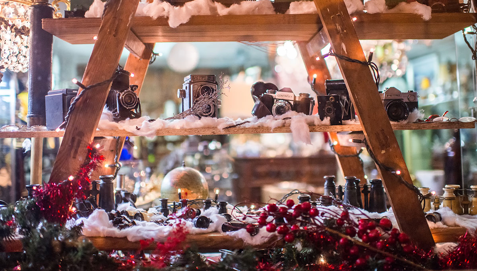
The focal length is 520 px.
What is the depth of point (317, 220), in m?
1.58
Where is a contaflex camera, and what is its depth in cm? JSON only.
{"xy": [279, 100], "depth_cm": 191.4}
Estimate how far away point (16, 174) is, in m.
2.58
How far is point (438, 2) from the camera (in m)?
1.83
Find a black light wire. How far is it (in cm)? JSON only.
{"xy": [394, 174], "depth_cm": 168.7}
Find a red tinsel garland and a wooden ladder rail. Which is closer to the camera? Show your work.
Red tinsel garland: at (67, 190), depth: about 162.9 cm
Wooden ladder rail: at (319, 88), depth: about 215.3 cm
Comparison: 162.9 < 215.3
Answer: red tinsel garland
